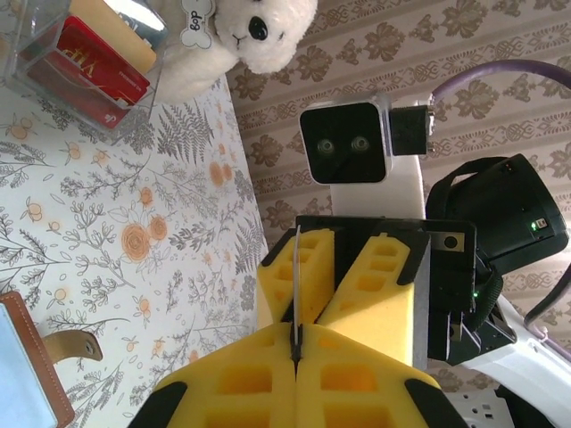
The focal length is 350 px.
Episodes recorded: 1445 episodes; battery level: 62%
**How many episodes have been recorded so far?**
So far, 1445 episodes have been recorded.

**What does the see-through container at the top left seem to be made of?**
Clear plastic

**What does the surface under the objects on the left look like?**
It is a white surface with a printed pattern of grey leafy sprigs and orange flowers.

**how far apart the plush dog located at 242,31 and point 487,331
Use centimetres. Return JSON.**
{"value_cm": 35.3}

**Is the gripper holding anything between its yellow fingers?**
A thin, dark, upright piece can be seen between the yellow fingers, but it isn't clear whether it is being held.

